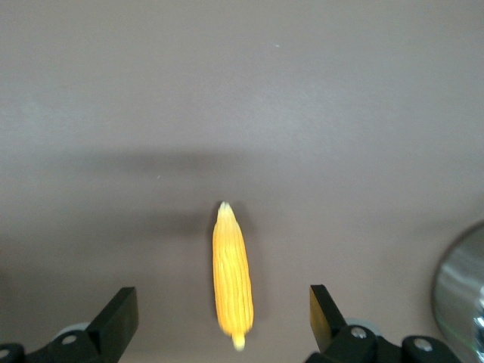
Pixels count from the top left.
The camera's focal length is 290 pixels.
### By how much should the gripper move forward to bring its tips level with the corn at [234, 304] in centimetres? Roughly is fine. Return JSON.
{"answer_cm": 21}

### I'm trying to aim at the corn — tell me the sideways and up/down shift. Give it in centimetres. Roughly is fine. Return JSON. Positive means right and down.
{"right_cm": 0, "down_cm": 12}

